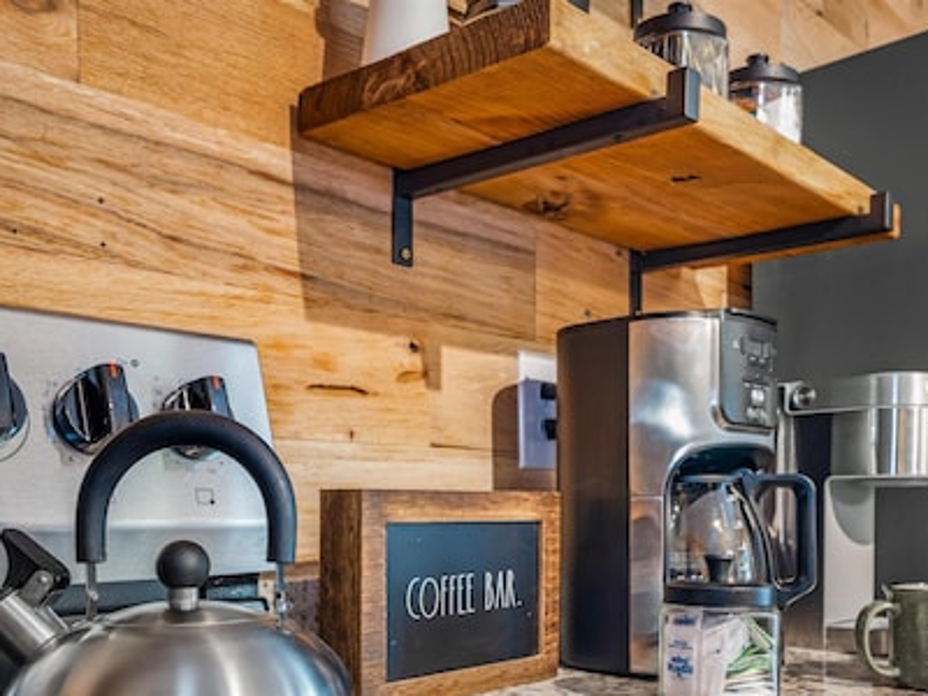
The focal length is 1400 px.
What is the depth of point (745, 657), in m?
1.11
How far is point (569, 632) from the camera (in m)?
1.30
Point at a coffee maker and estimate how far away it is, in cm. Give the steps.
Location: (650, 460)
Opposite edges: (590, 669), (701, 312)
Size in pixels = √((701 - 590)² + (669 - 312)²) = 374 px
Actual size ≈ 33.7 cm
Depth = focal length × actual size / size in pixels = 1400 × 33.7 / 374 = 126.1 cm
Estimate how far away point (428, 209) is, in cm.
129.0
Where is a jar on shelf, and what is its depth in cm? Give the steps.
Location: (769, 93)
Opposite edges: (743, 66), (799, 140)
Size in pixels = √((799 - 743)² + (140 - 66)²) = 93 px
Actual size ≈ 9.3 cm
Depth = focal length × actual size / size in pixels = 1400 × 9.3 / 93 = 140.0 cm
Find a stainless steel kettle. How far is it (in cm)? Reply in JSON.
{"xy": [163, 690], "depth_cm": 79.3}
